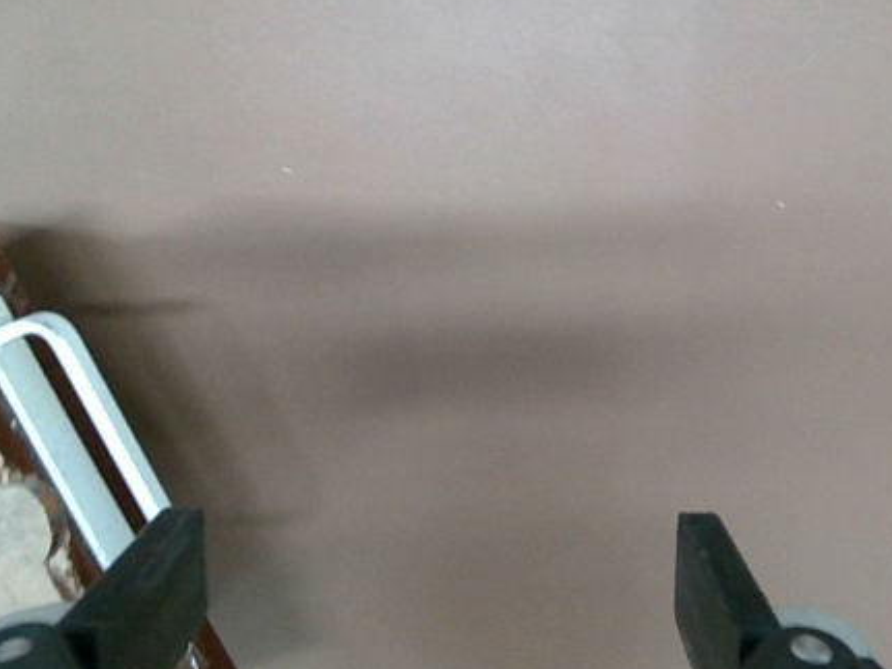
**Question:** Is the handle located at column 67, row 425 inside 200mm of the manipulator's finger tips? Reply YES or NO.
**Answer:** NO

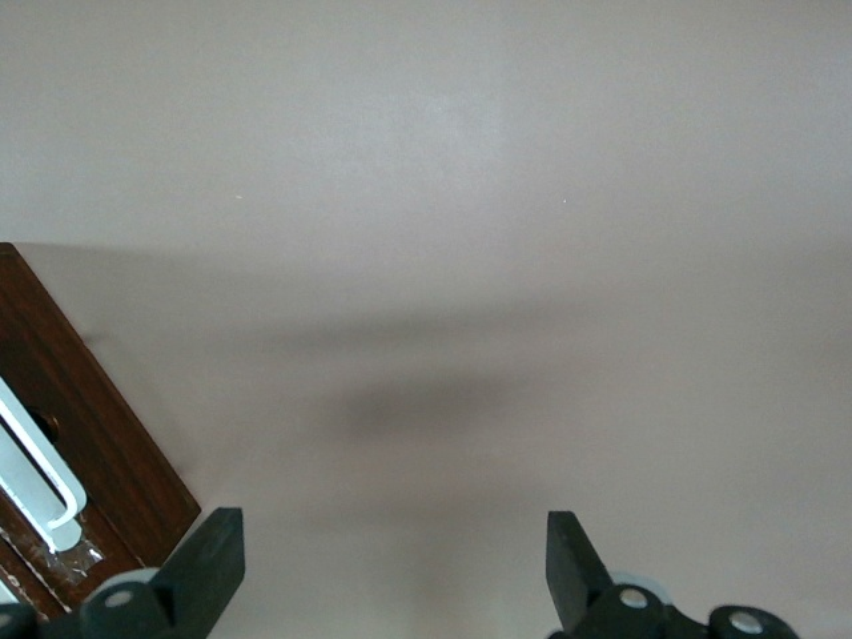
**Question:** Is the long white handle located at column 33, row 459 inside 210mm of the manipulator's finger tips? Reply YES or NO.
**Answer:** NO

